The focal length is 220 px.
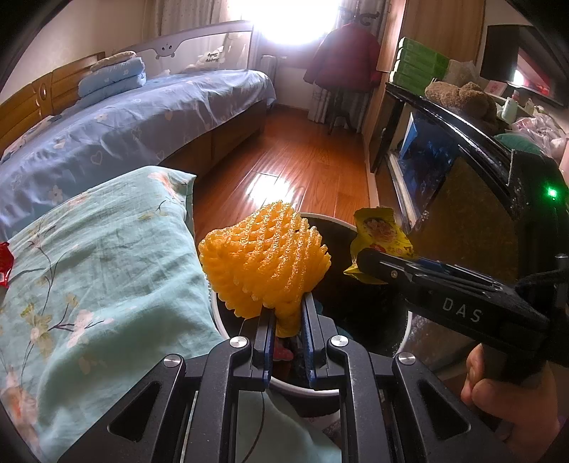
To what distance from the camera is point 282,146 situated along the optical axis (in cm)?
140.1

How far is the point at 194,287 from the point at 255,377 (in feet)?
0.376

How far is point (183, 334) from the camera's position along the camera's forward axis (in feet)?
0.408

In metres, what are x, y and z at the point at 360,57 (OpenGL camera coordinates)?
(0.600, 1.550, -1.320)

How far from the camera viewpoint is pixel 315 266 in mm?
112

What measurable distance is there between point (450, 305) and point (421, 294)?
18 mm

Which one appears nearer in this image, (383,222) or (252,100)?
(383,222)

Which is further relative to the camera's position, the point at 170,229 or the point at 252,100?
the point at 252,100

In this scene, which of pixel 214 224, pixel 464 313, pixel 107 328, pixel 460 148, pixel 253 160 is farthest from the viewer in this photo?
pixel 253 160

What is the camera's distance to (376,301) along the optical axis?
0.253 metres

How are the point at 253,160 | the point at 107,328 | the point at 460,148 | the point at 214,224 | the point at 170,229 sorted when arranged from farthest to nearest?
1. the point at 253,160
2. the point at 214,224
3. the point at 460,148
4. the point at 170,229
5. the point at 107,328

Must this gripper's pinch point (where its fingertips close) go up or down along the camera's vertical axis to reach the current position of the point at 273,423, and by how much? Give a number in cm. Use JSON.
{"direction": "down", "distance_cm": 8.2}

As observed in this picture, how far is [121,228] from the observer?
0.174 meters

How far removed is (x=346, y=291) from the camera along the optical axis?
27.2 centimetres

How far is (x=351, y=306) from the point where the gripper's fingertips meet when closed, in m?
0.178

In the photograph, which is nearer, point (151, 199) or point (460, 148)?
point (151, 199)

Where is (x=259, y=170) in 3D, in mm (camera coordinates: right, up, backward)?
(-160, 381, -1149)

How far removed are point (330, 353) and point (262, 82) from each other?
54.44 inches

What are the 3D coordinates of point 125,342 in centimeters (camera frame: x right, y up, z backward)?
(-11.2, -6.8, -10.8)

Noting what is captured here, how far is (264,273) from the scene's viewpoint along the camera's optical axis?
0.097 m

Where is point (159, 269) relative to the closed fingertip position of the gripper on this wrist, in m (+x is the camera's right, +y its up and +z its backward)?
(-0.103, 0.013, -0.023)

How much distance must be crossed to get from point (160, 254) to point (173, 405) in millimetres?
145

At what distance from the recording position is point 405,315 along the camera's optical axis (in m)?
0.210

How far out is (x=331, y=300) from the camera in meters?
0.285

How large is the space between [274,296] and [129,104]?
69.4 cm

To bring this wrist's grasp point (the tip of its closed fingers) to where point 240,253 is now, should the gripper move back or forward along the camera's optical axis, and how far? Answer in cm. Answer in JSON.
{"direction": "back", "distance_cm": 3.0}

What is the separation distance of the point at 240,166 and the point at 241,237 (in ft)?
3.792
